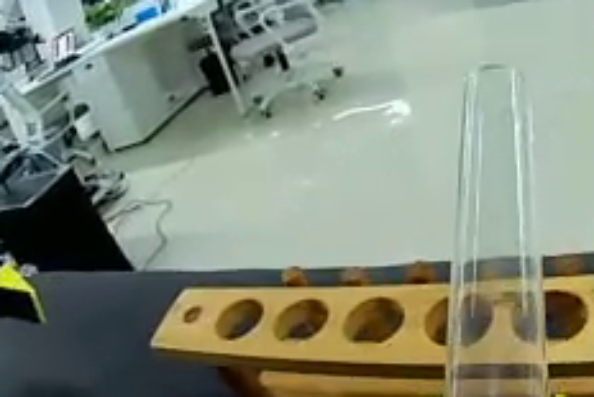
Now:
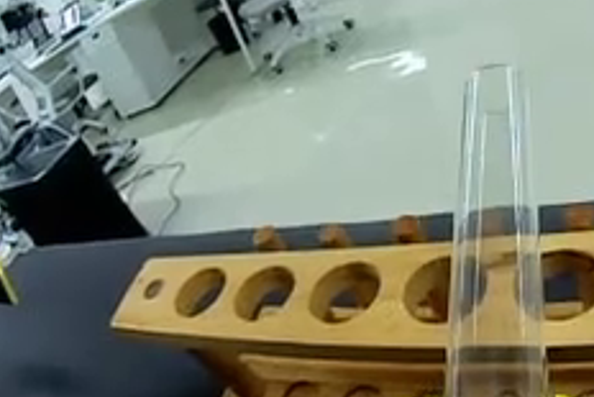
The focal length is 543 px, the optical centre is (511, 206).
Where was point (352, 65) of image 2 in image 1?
[340, 113]
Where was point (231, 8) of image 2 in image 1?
[223, 49]
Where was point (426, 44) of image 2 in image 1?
[414, 95]
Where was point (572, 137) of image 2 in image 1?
[554, 191]
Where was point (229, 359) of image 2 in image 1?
[252, 381]
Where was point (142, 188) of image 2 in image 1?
[128, 222]
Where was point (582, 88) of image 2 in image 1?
[565, 143]
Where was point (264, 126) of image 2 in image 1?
[252, 169]
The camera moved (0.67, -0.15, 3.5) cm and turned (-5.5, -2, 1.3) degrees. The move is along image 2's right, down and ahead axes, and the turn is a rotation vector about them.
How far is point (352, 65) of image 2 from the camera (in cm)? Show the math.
In image 1: (340, 113)
Lens distortion: too large to triangulate
Depth ≈ 256.6 cm
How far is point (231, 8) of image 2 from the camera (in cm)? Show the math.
In image 1: (223, 49)
Lens distortion: too large to triangulate
Depth ≈ 292.7 cm
